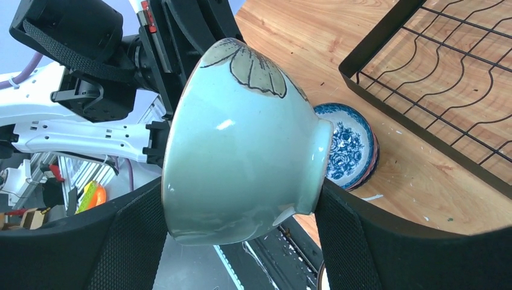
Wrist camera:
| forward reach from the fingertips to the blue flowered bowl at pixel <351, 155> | 14.1 centimeters. |
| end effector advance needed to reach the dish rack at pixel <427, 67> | 25.9 centimeters. |
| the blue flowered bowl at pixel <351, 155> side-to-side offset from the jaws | 14.2 centimeters to the right. |
